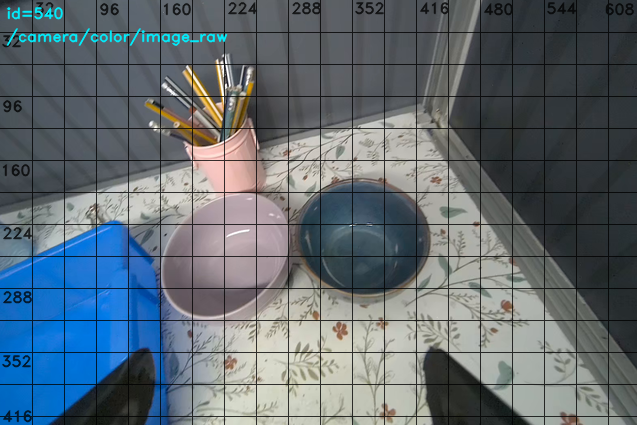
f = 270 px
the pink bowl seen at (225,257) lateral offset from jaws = 3.5 in to the left.
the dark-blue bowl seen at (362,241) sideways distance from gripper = 3.8 in to the right.
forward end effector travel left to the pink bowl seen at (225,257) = 10.1 in.
